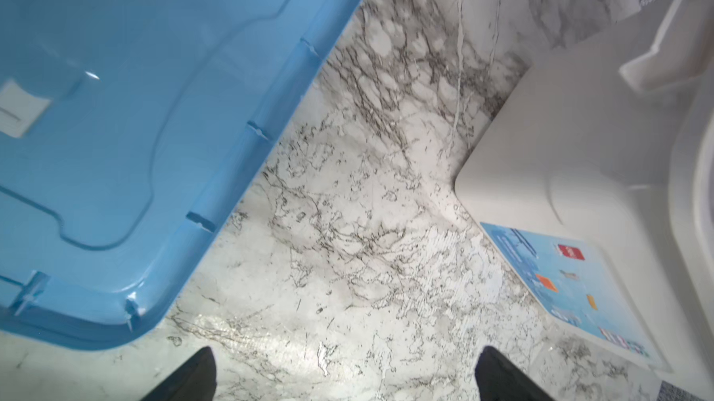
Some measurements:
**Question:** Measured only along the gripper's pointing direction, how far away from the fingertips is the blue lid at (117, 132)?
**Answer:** Still 11.1 cm.

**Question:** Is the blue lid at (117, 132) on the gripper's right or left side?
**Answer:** Left, judging by the image.

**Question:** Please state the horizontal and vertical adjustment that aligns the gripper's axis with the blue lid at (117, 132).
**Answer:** Go 14.1 cm to the left and 5.4 cm up.

